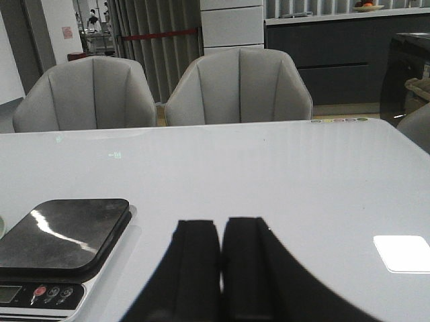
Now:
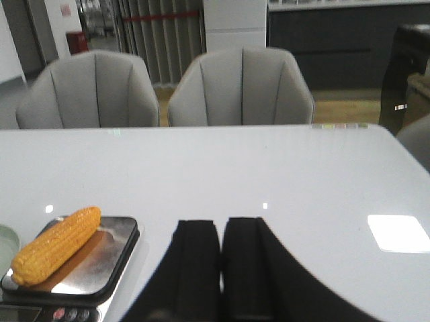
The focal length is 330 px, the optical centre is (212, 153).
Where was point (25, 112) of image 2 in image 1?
[20, 116]
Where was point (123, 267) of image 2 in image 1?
[112, 246]
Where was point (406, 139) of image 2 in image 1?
[407, 129]
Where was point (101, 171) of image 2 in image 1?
[95, 164]
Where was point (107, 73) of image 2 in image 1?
[105, 77]
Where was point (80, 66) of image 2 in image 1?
[78, 71]
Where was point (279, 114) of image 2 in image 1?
[277, 114]
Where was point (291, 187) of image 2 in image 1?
[291, 173]
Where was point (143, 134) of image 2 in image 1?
[139, 131]
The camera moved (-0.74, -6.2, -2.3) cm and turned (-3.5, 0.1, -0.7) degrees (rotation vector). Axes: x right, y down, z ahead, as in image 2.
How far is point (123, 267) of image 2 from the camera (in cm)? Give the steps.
Same point in image 1: (112, 246)
Lens distortion: small
Corrected for the turn = (112, 246) rotated by (3.5, -0.1, 0.7) degrees = (112, 223)
Parallax in y = 223 − 267 = -44 px
Pixels from centre = 223 − 153 = 70 px
Depth = (focal length × move down − pixels from centre × move ahead) ÷ parallax = (330 × (-6.2) − 70 × (-2.3)) ÷ (-44) = (-2046 − (-161)) ÷ (-44) = -1885 ÷ (-44) = 42.8 cm
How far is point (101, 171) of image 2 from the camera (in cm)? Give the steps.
Same point in image 1: (95, 164)
Lens distortion: small
Corrected for the turn = (95, 164) rotated by (3.5, -0.1, 0.7) degrees = (94, 142)
Parallax in y = 142 − 171 = -29 px
Pixels from centre = 142 − 153 = -11 px
Depth = (focal length × move down − pixels from centre × move ahead) ÷ parallax = (330 × (-6.2) − (-11) × (-2.3)) ÷ (-29) = (-2046 − 25.3) ÷ (-29) = -2071.3 ÷ (-29) = 71.4 cm
